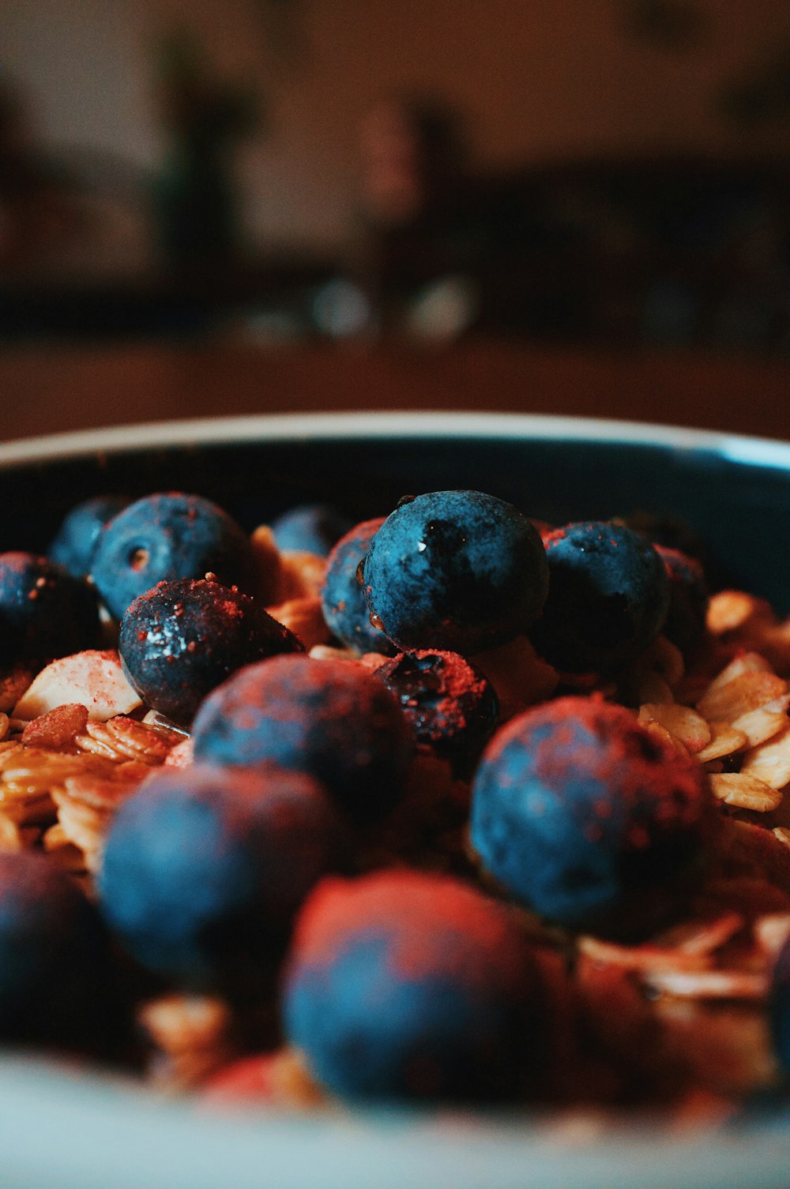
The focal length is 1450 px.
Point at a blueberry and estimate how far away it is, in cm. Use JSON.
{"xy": [414, 992], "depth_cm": 7.8}
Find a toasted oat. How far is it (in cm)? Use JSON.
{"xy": [641, 956], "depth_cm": 9.2}
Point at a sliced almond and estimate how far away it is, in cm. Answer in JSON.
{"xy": [81, 688], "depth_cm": 12.6}
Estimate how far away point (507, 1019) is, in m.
0.079
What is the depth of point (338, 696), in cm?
9.4
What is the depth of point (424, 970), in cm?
7.8
